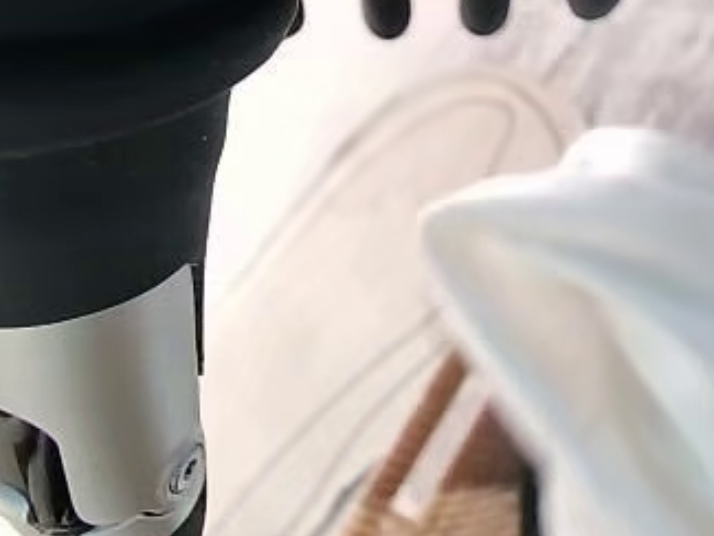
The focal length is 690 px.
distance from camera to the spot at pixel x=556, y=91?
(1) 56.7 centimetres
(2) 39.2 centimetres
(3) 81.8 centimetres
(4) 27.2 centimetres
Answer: 3
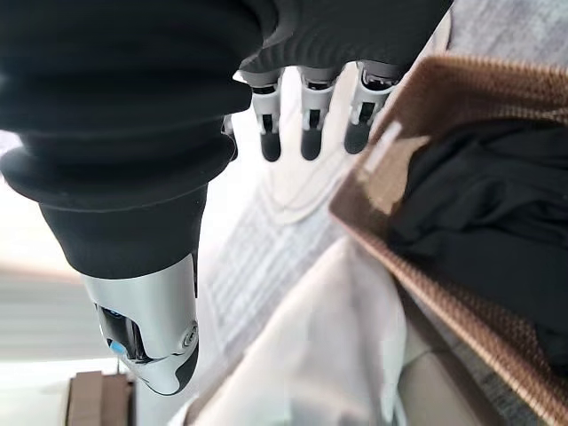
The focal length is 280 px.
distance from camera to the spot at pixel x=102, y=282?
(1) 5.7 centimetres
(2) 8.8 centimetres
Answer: 1
